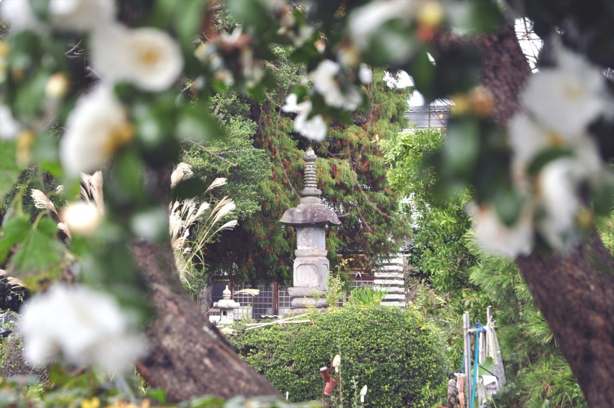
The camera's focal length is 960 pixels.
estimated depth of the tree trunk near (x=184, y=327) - 3.52 meters
